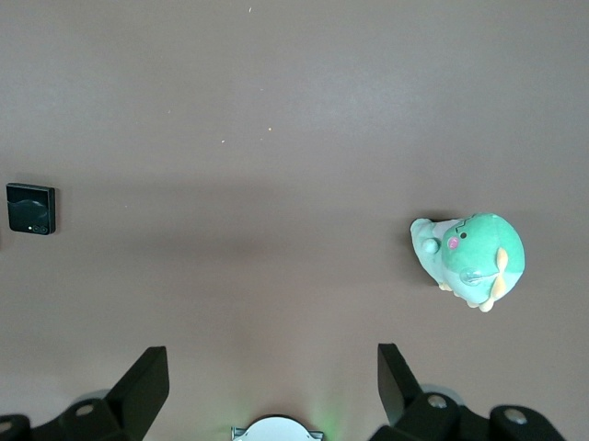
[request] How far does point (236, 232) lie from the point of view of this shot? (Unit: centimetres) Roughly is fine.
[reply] 63 cm
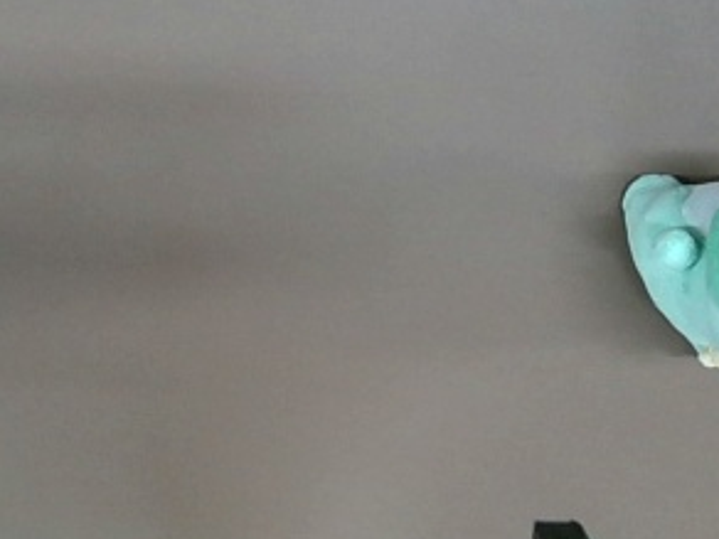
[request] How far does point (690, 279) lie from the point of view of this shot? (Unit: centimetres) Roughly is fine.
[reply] 54 cm
